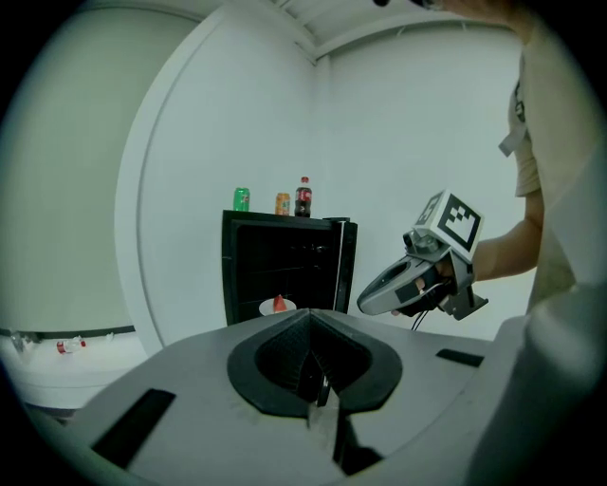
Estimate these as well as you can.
- What's the camera depth reading for the spot at column 395, row 132? Answer in mm.
- 630 millimeters
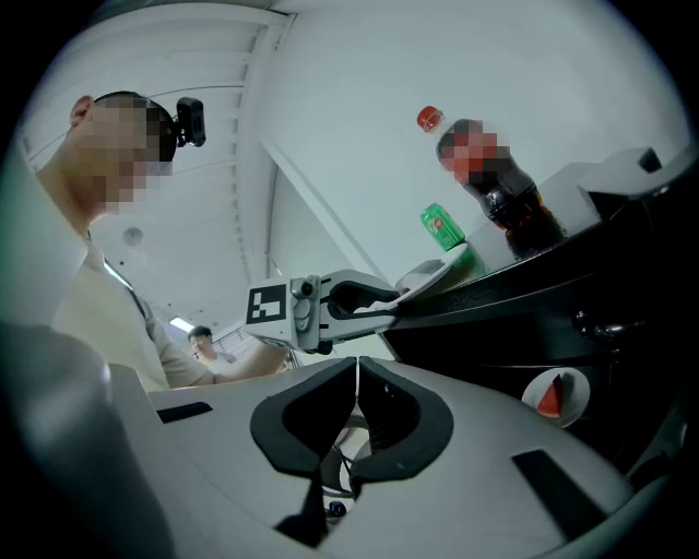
- What's the camera depth reading for the spot at column 222, row 213? Answer in mm.
- 1598 millimeters
